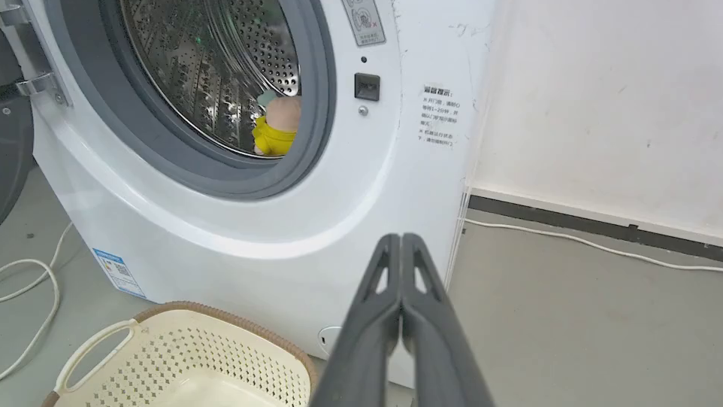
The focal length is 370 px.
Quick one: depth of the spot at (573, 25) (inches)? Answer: 26.0 in, roughly.
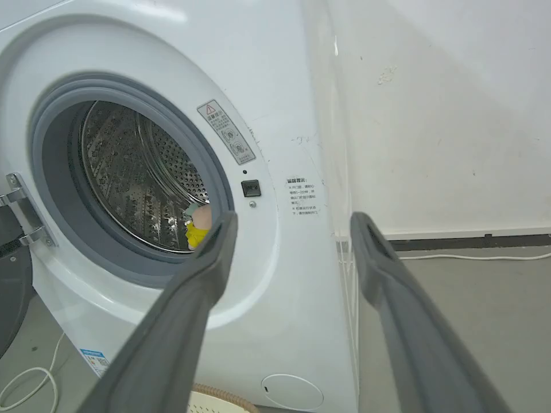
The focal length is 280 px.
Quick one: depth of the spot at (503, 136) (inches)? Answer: 27.3 in, roughly.
